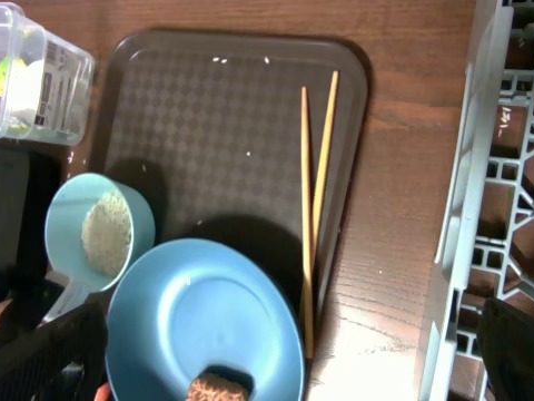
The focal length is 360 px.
For alignment with the brown tray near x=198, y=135, is a left correction of the hand required? Yes or no?
Yes
What's the horizontal offset of the light-blue cup from the tool tip in this view? No need to be exact.
Left by 216 millimeters
How far would my fingertips travel in a straight line to get to the blue plate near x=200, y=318? No need to be exact.
297 millimeters
